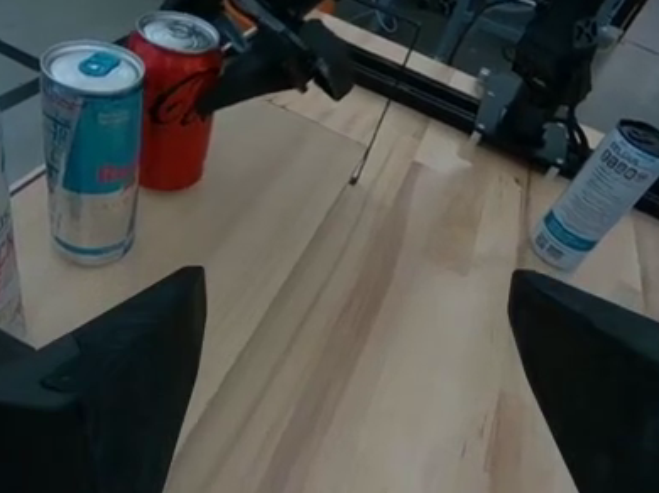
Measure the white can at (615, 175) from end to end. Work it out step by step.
Actual span ~ 16.3 cm
Edges: (541, 257), (657, 130)
Apparent span = sqrt((657 - 541)**2 + (257 - 130)**2) = 172 px
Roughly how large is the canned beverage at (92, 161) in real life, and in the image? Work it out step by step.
Actual span ~ 13.9 cm
Edges: (92, 41), (92, 264)
Apparent span = 264 - 41 = 223 px
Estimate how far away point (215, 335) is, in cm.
34.5
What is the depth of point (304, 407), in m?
0.376
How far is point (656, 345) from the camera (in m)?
0.073
